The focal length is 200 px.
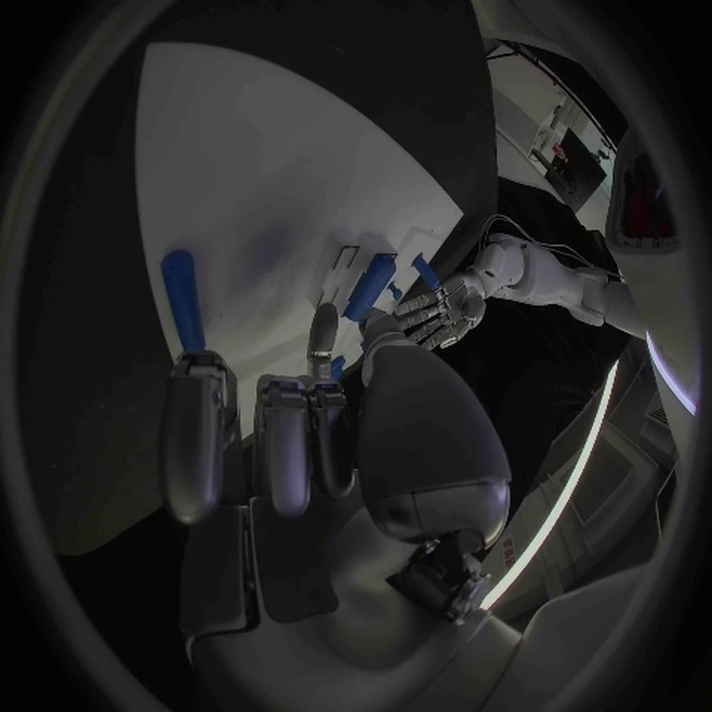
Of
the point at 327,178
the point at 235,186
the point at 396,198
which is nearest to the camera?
the point at 235,186

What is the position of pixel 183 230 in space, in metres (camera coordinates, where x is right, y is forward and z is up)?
(-0.068, 0.057, 0.040)

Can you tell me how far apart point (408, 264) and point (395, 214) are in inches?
3.85

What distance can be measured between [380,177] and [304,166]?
0.058m

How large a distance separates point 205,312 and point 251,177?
0.063 m

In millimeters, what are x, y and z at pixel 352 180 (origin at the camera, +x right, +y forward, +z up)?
(1, 99, 81)

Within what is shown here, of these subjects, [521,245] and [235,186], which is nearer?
[235,186]

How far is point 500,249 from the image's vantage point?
0.295 meters

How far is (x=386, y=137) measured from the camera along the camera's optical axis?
0.290ft

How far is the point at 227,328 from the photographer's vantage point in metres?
0.113

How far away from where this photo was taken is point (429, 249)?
0.835ft

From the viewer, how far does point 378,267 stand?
14.8 centimetres

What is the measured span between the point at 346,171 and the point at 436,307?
0.310 metres

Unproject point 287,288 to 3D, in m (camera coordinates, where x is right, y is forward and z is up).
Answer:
(-0.044, 0.128, 0.036)

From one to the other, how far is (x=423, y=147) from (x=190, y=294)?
0.539 ft

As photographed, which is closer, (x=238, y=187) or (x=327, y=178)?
(x=238, y=187)

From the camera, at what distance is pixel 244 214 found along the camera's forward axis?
0.073 meters

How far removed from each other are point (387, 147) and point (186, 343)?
143 mm

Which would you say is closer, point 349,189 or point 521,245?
point 349,189

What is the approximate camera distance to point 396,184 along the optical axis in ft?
0.405

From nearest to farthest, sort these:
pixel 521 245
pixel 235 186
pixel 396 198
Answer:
1. pixel 235 186
2. pixel 396 198
3. pixel 521 245

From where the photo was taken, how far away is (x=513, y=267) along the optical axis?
0.999 ft

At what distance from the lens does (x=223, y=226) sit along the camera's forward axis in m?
0.069
